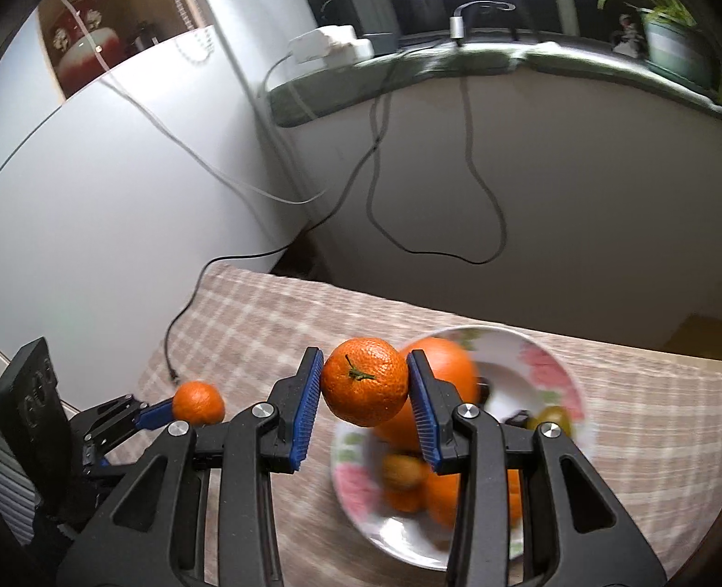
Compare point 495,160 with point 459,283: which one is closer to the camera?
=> point 495,160
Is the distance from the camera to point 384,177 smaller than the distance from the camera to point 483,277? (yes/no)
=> yes
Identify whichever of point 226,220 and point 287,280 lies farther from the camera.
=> point 226,220
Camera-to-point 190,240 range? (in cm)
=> 41.5 cm
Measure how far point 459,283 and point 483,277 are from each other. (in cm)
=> 6.3 cm
